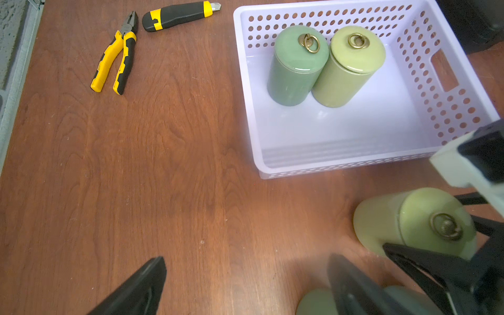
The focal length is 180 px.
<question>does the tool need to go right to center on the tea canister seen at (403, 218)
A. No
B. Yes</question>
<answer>B</answer>
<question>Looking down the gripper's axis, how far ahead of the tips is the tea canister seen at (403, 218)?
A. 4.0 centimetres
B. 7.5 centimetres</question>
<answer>B</answer>
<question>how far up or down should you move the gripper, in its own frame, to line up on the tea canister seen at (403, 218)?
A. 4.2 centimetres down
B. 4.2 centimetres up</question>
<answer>A</answer>
